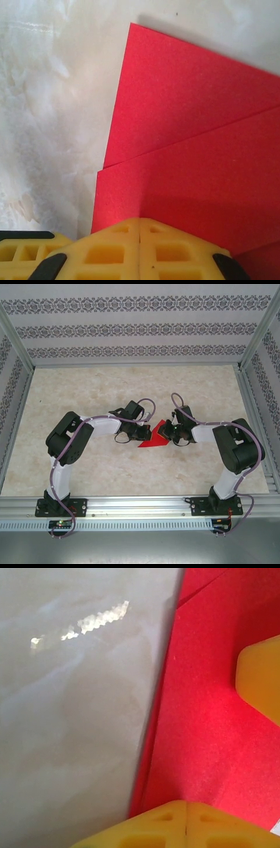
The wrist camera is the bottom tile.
[INFO] the paper near <229, 742> horizontal offset from tool tip: right: 1.4 centimeters
[INFO] the paper near <229, 742> depth along approach from the gripper tips: 1.7 centimeters
[INFO] the paper near <229, 742> vert. offset from the gripper axis, wrist cam: up: 1.6 centimeters
